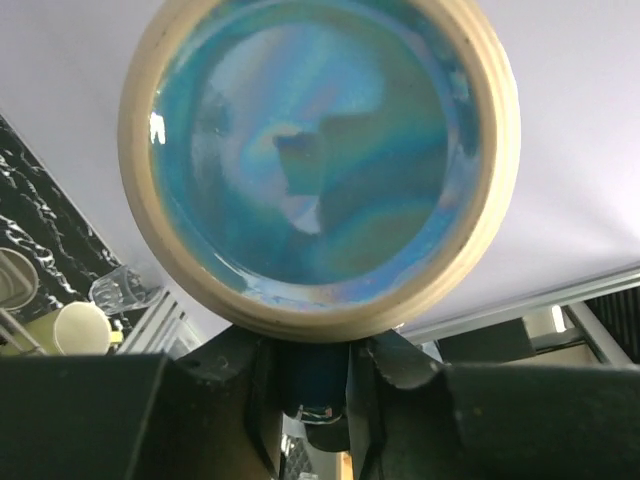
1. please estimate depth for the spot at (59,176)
68.3 centimetres from the camera.
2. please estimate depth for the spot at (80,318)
Maybe 50.8 centimetres.
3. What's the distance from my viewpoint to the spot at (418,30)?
Roughly 8.5 centimetres.
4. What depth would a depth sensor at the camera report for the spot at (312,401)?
Roughly 10.5 centimetres.
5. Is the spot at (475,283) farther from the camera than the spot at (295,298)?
Yes
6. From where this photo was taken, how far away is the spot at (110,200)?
It's 71.3 centimetres away.
